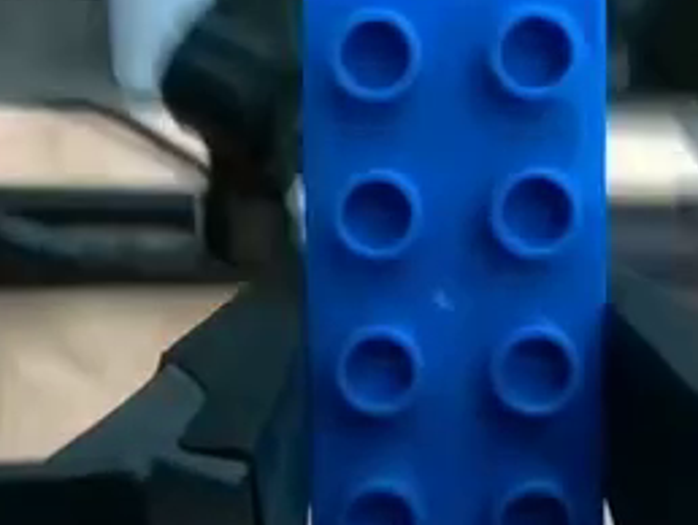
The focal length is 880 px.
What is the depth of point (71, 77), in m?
2.087
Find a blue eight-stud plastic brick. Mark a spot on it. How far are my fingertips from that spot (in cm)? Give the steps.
Where the fingertips would meet: at (458, 292), depth ≈ 10.9 cm
Blue eight-stud plastic brick: at (455, 274), depth ≈ 8.5 cm
Forward = object depth − fingertip depth = 8.5 − 10.9 = -2.4 cm
Right of the fingertips ≈ -0.2 cm
Down from the fingertips ≈ -0.6 cm
Distance = √(forward² + right² + down²) = √((-2.4)² + (-0.2)² + (-0.6)²) = 2.5 cm
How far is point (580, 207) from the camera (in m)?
0.083
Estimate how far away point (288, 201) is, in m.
0.510
